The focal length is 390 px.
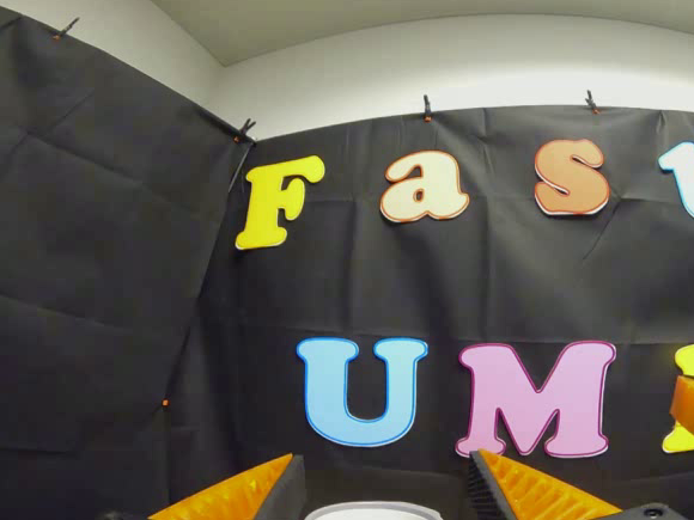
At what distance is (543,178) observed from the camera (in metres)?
0.832

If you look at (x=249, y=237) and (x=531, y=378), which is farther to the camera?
(x=249, y=237)

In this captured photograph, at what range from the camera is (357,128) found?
1078 millimetres

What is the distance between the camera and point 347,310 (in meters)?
0.891

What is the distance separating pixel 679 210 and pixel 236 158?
1276 mm

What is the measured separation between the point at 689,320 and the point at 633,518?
2.920 feet

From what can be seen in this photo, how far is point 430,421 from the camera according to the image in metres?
0.745

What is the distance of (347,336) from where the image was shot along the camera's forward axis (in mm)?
871

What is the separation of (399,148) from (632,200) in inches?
24.93

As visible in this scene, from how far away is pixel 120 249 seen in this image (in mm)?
769

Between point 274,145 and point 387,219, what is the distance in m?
0.492

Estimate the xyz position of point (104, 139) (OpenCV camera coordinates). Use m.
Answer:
(-0.574, -0.335, 0.733)

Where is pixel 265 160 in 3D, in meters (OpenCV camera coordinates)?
(-0.256, -0.351, 1.133)

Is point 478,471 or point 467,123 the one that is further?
point 467,123

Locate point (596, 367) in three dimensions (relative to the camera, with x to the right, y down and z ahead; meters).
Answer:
(0.527, 0.250, 0.655)

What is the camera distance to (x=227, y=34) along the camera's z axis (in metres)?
1.747

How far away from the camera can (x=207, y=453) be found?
0.845m

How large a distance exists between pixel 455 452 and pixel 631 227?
72.1 centimetres

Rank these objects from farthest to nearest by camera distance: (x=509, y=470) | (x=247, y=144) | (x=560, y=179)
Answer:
(x=247, y=144) → (x=560, y=179) → (x=509, y=470)

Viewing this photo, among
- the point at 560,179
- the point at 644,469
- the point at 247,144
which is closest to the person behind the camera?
the point at 644,469

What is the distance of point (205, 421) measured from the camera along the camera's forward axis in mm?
877

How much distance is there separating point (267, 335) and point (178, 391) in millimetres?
293

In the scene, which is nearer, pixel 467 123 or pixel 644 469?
pixel 644 469
